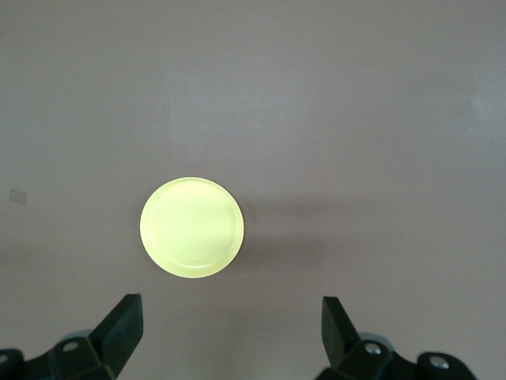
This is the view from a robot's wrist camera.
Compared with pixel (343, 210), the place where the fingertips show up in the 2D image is lower.
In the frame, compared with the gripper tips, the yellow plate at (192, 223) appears higher.
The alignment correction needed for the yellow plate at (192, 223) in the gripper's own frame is 10 centimeters left and 5 centimeters down.
